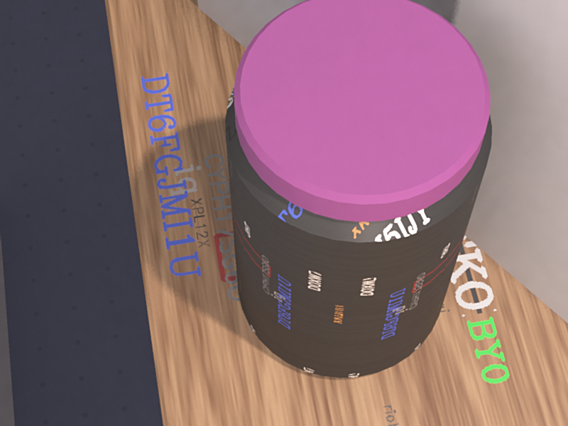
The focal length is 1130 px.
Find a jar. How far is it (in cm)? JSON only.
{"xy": [353, 178], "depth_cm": 33.4}
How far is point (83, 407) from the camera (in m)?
1.20
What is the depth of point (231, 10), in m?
0.52
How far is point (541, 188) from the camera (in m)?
0.42
